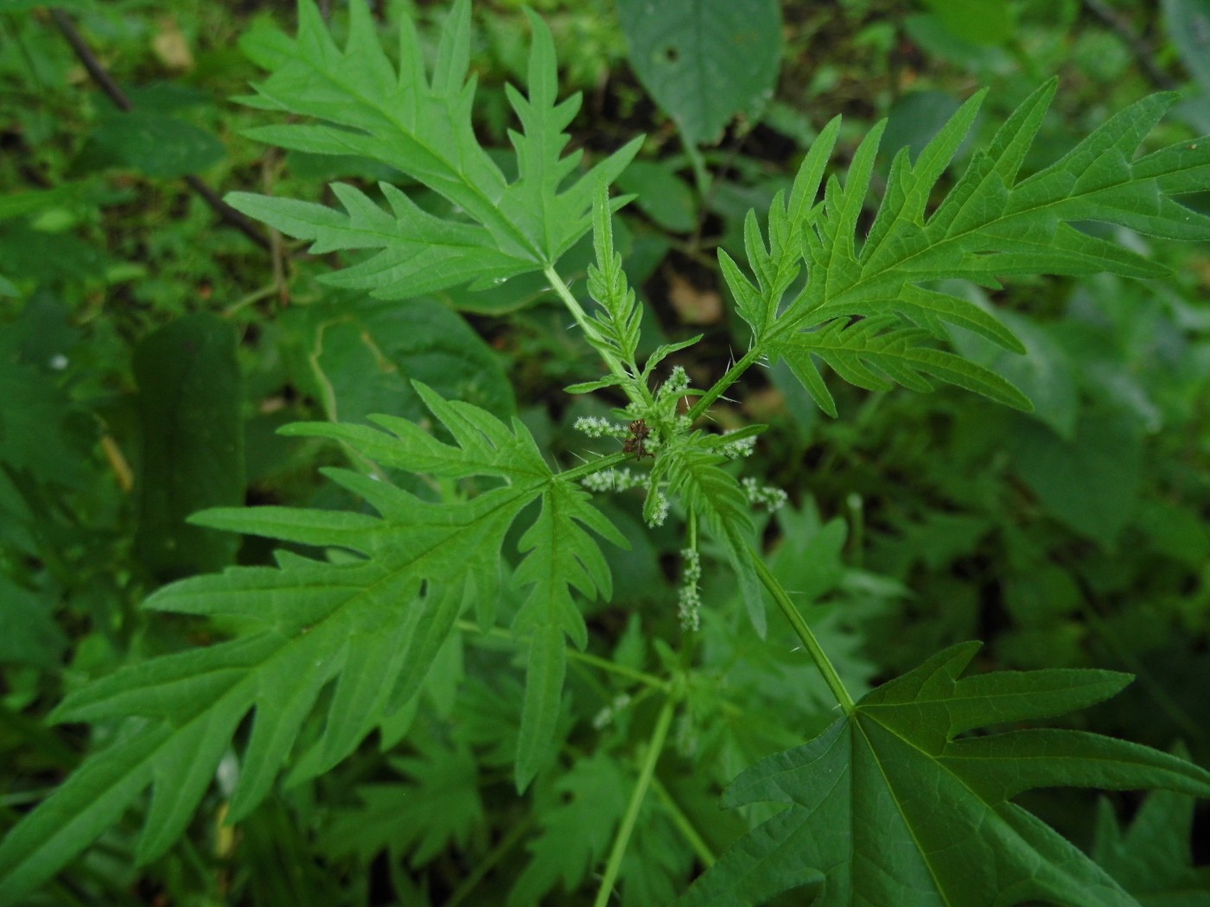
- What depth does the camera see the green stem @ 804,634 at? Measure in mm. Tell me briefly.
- The green stem @ 804,634 has a depth from the camera of 216 millimetres.
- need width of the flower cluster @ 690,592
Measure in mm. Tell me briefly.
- The span of the flower cluster @ 690,592 from edge to edge is 6 millimetres.
